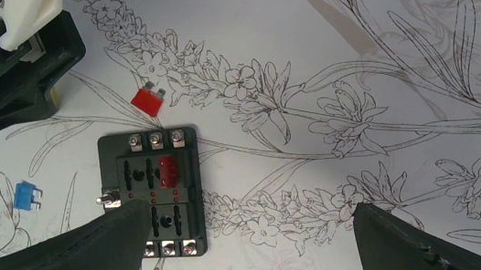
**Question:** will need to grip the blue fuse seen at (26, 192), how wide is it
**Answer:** About 1.8 centimetres

